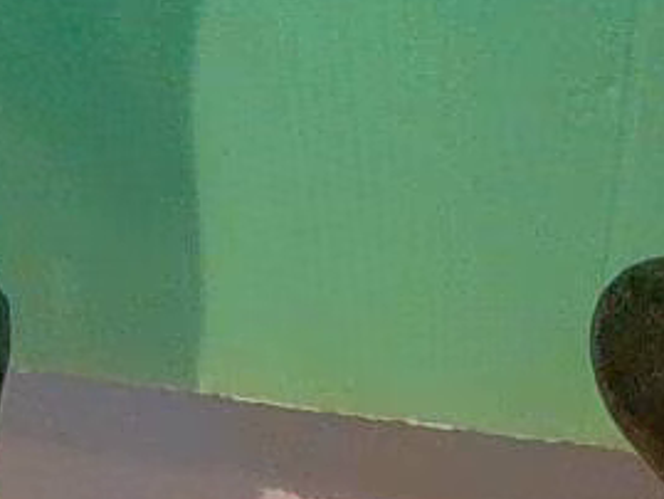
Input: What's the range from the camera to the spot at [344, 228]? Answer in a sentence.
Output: The spot at [344, 228] has a depth from the camera of 16.9 centimetres.
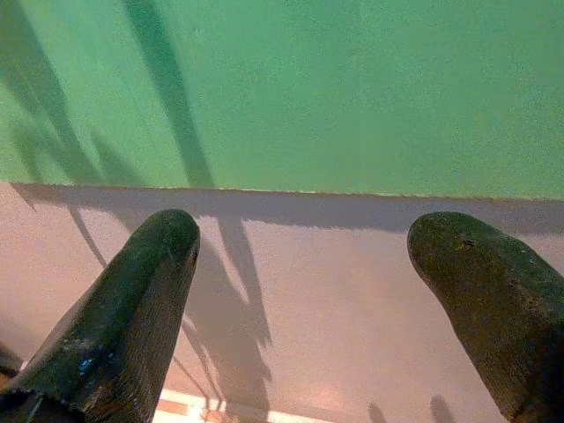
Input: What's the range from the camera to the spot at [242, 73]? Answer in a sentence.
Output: The spot at [242, 73] has a depth from the camera of 20.6 centimetres.
